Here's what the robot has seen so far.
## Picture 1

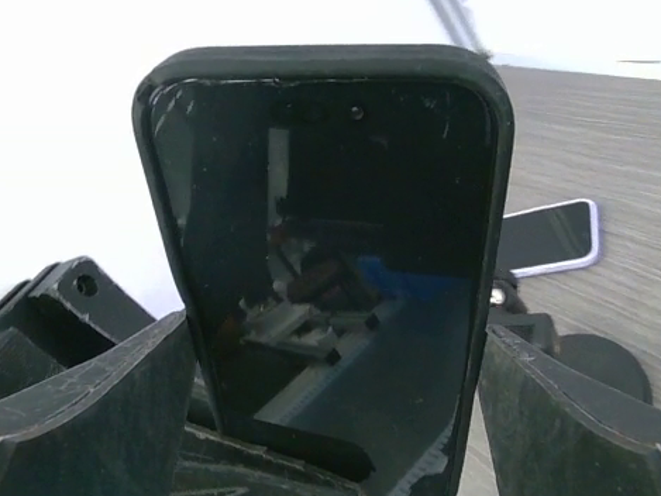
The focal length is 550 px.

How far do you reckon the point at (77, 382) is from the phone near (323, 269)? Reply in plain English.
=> Measured in 3D, the distance from the point at (77, 382) to the phone near (323, 269) is 5.2 centimeters.
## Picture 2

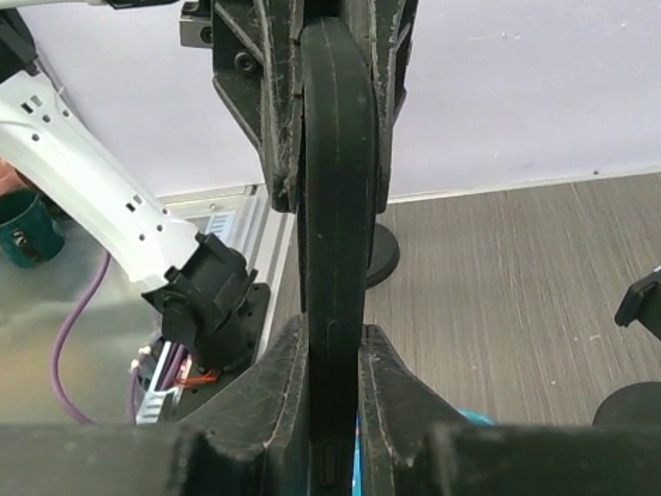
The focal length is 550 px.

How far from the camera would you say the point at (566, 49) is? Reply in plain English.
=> The z-distance from the camera to the point at (566, 49) is 65.0 centimeters.
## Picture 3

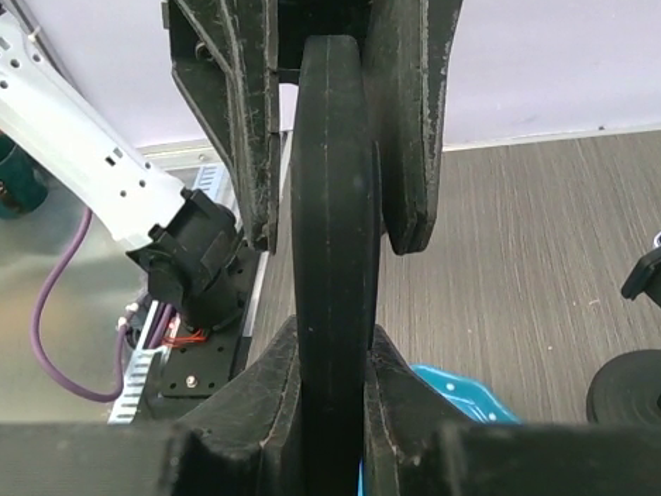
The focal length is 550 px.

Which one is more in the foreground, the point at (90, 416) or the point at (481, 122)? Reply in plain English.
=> In the comparison between the point at (90, 416) and the point at (481, 122), the closer to the camera is the point at (90, 416).
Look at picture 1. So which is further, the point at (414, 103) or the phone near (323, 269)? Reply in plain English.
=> Of the point at (414, 103) and the phone near (323, 269), the one farther from the camera is the phone near (323, 269).
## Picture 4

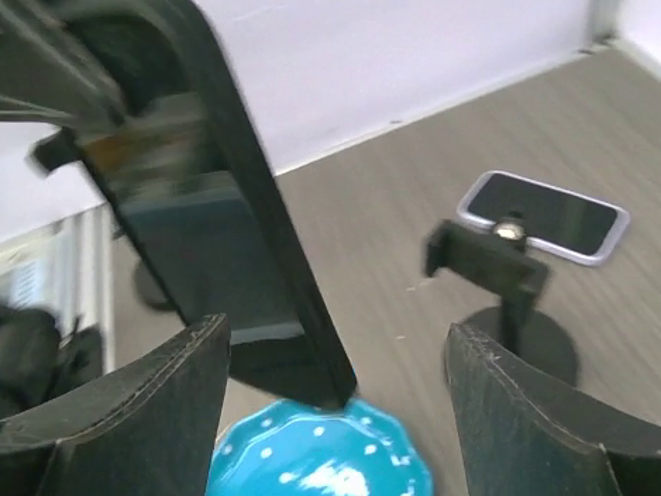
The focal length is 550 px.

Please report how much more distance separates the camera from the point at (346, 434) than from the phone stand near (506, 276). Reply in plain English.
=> Measured from the camera, the point at (346, 434) sits behind the phone stand near (506, 276) by 13.7 centimeters.
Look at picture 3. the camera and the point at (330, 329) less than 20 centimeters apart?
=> Yep
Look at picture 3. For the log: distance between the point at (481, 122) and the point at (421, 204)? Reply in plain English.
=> The actual distance between the point at (481, 122) and the point at (421, 204) is close to 66.6 centimeters.
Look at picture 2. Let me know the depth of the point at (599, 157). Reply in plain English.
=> In camera coordinates, the point at (599, 157) has a depth of 74.1 centimeters.
